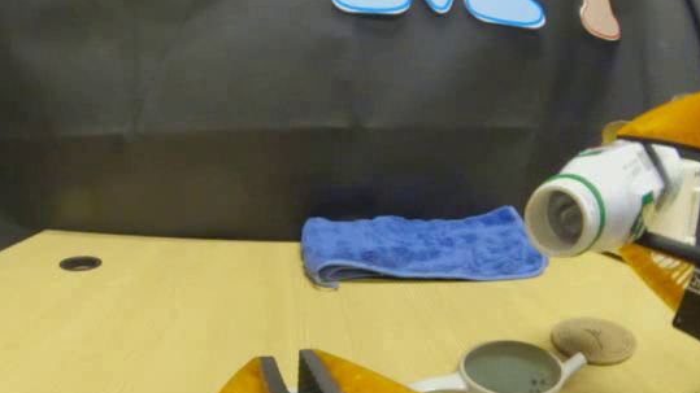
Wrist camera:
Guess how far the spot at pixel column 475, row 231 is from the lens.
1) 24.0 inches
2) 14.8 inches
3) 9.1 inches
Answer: 1) 24.0 inches
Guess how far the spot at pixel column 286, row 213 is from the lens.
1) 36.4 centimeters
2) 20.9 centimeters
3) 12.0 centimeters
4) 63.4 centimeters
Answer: 4) 63.4 centimeters
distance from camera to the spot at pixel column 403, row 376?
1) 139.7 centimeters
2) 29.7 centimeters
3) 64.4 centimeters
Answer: 2) 29.7 centimeters
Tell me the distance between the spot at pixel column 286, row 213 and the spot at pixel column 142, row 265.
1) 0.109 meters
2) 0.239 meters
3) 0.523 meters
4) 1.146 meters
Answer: 2) 0.239 meters
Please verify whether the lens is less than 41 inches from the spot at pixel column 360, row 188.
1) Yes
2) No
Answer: 1) Yes
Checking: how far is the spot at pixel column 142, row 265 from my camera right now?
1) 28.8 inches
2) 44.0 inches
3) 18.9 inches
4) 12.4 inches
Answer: 3) 18.9 inches
